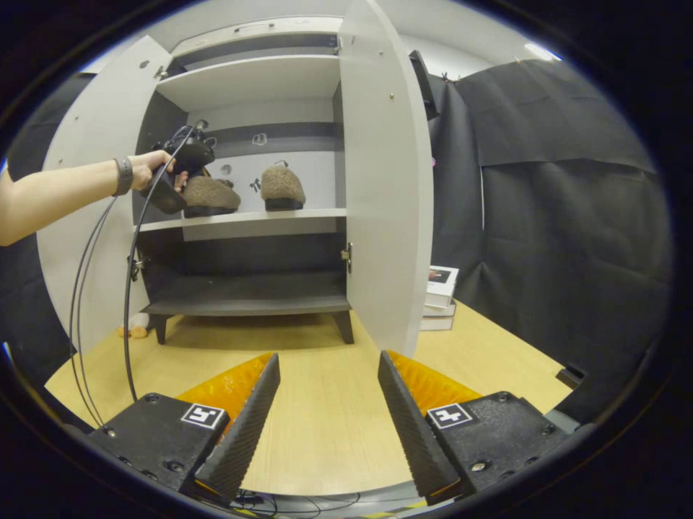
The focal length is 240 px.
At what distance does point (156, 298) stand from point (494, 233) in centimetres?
132.8

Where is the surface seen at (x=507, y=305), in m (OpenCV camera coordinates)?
(0.804, 0.246, 0.910)

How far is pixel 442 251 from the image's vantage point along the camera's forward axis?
104.2 centimetres

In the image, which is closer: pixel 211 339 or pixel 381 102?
pixel 381 102

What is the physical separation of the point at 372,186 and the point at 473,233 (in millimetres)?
952

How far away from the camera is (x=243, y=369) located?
115 mm

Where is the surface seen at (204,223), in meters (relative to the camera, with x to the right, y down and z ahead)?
(-0.262, -0.079, 0.365)

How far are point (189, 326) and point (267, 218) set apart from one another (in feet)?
1.431

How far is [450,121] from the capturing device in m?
0.882

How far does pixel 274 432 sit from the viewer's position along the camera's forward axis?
0.772 ft

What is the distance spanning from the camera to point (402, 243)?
225 mm

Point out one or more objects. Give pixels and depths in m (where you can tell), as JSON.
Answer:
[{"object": "wooden bench", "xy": [310, 403], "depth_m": 0.309}, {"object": "shoe cabinet", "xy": [253, 79]}]

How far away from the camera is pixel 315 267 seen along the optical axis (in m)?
0.706

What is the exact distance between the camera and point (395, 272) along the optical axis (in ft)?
0.796

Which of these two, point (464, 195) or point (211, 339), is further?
point (464, 195)

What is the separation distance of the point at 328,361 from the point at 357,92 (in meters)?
0.564

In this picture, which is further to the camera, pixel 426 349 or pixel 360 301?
pixel 426 349

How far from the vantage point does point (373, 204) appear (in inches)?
11.33
